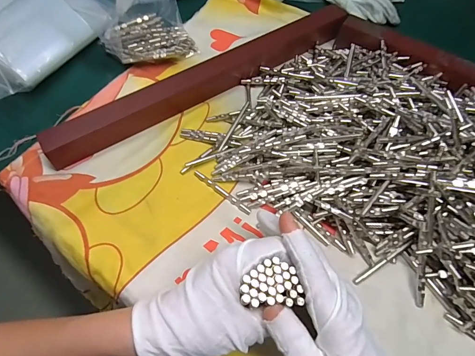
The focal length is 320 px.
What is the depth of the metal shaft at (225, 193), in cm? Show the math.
Edges: (194, 171), (250, 213)
Real span ≈ 6.9 cm
Span in pixels = √((250 − 194)² + (213 − 171)²) = 70 px
Distance = focal length × real span ÷ span in pixels = 320 × 6.9 ÷ 70 = 31.5 cm
